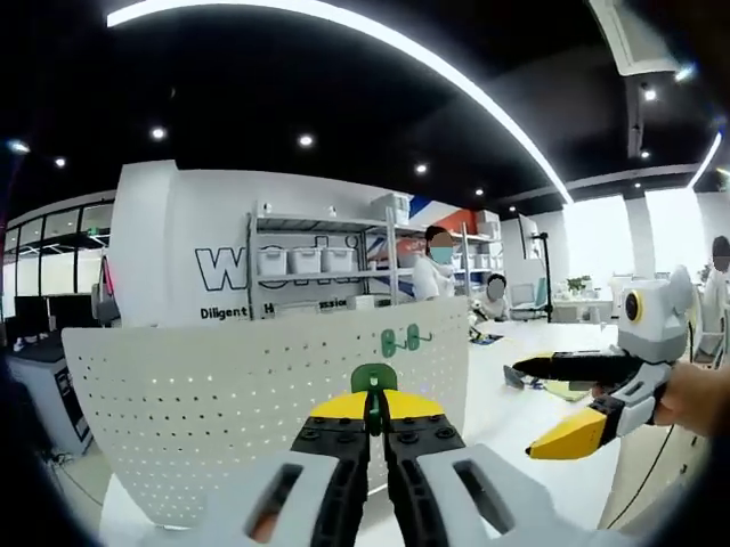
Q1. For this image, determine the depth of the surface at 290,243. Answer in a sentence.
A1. I'd estimate 2.66 meters.

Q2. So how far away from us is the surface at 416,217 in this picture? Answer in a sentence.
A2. The surface at 416,217 sits about 3.86 meters away.

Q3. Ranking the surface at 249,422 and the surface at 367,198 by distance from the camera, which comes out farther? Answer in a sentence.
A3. It would be the surface at 367,198.

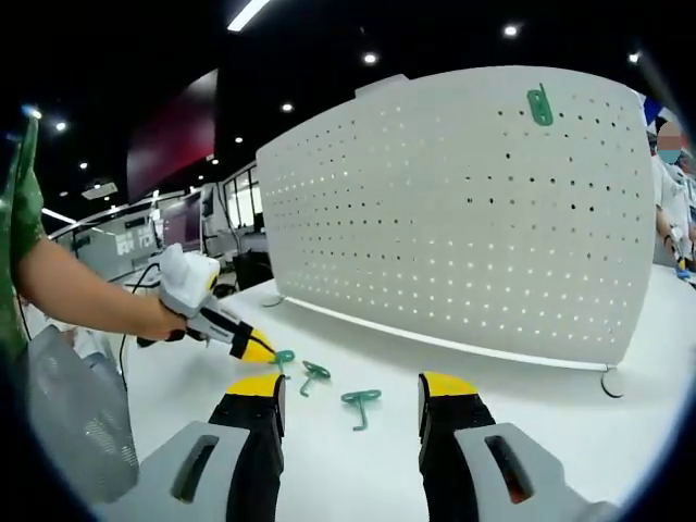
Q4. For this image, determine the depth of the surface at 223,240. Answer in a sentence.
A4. I'd estimate 4.85 meters.

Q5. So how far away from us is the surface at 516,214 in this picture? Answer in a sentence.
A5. The surface at 516,214 sits about 0.20 meters away.

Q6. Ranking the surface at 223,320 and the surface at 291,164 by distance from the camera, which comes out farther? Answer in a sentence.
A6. It would be the surface at 291,164.

